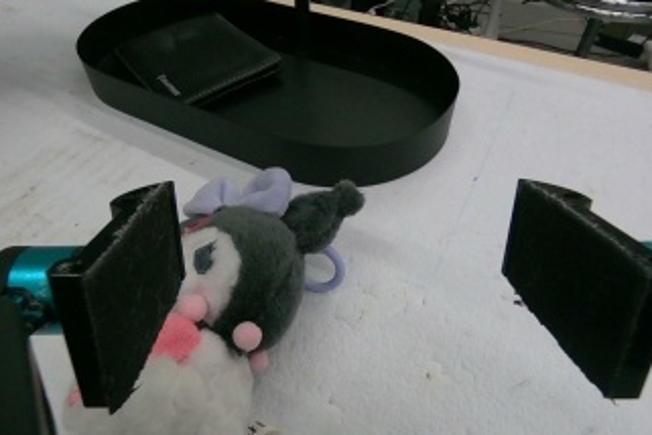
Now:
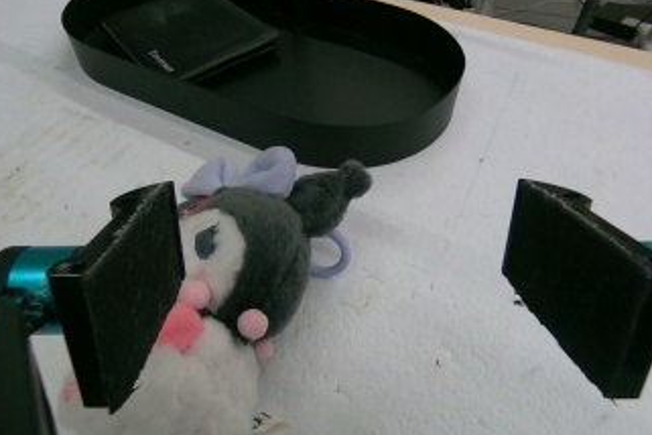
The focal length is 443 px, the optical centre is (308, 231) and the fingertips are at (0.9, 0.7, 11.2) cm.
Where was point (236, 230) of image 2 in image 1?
[232, 247]
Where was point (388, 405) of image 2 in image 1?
[379, 416]
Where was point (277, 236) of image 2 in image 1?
[271, 253]
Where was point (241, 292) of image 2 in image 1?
[236, 305]
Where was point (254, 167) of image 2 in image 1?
[252, 187]
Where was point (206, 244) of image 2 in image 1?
[204, 261]
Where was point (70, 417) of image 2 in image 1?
[73, 423]
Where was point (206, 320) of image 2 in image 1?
[202, 331]
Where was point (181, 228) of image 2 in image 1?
[181, 240]
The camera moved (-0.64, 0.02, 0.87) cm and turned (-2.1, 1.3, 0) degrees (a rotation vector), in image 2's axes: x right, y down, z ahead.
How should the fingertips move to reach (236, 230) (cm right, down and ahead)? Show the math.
Same point in image 1: (232, 247)
Lens distortion: small
With the camera's turn undone = (232, 247) rotated by (2.1, -1.3, 0) degrees = (222, 231)
Parallax in x = 222 - 236 = -14 px
Pixels from centre = 222 - 308 = -86 px
Depth = (focal length * move right - pixels from centre * move ahead) / parallax = (443 * (-0.64) - (-86) * 0.87) / (-14) = (-283.52 - (-74.82)) / (-14) = -208.7 / (-14) = 14.9 cm
Right of the camera = (x - centre x) * depth / focal length = (236 - 308) * 14.9 / 443 = -2.4 cm
Down from the camera = (y - centre y) * depth / focal length = (230 - 231) * 14.9 / 443 = 0.0 cm
Offset = (right, down, depth) - fingertips = (-2.4, 0.0, 14.9) - (0.9, 0.7, 11.2) = (-3.3, -0.7, 3.7) cm
Is that point where the fingertips would close? no
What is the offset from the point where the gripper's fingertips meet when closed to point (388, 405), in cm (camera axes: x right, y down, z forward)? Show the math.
Same point in image 1: (379, 416)
Lens distortion: small
With the camera's turn undone = (379, 416) rotated by (2.1, -1.3, 0) degrees = (368, 397)
Parallax in x = 368 - 388 = -20 px
Pixels from centre = 368 - 308 = 60 px
Depth = (focal length * move right - pixels from centre * move ahead) / parallax = (443 * (-0.64) - 60 * 0.87) / (-20) = (-283.52 - 52.2) / (-20) = -335.72 / (-20) = 16.8 cm
Right of the camera = (x - centre x) * depth / focal length = (388 - 308) * 16.8 / 443 = 3.0 cm
Down from the camera = (y - centre y) * depth / focal length = (405 - 231) * 16.8 / 443 = 6.6 cm
Offset = (right, down, depth) - fingertips = (3.0, 6.6, 16.8) - (0.9, 0.7, 11.2) = (2.1, 5.9, 5.6) cm
Is that point where the fingertips would close? no
